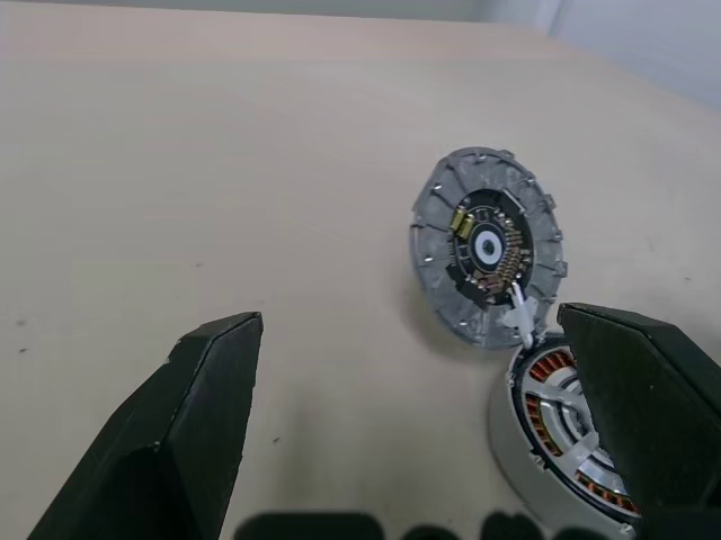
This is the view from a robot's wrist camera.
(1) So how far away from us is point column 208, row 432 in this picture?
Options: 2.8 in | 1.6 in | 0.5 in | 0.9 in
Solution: 2.8 in
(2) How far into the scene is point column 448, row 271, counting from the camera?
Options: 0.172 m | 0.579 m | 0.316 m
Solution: 0.172 m
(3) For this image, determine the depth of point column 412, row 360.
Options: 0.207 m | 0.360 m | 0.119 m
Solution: 0.207 m
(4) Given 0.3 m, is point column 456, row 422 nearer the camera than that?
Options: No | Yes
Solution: Yes
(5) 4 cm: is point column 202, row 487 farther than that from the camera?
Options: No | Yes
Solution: Yes
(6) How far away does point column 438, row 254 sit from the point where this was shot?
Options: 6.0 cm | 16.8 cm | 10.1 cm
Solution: 16.8 cm
